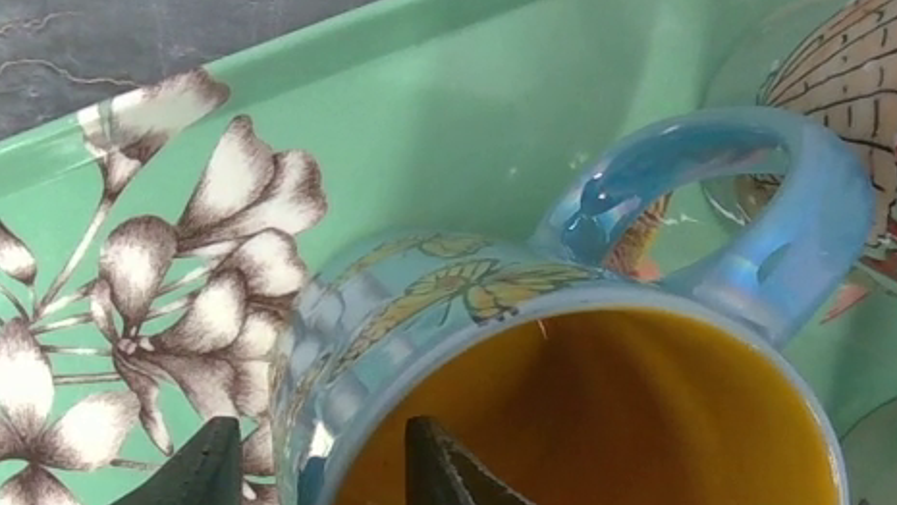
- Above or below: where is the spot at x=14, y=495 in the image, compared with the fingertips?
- Below.
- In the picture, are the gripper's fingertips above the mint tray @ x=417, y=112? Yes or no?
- No.
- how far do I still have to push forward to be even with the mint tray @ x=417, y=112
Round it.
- 10 cm.
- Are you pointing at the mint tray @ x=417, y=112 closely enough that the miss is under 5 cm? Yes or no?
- Yes.
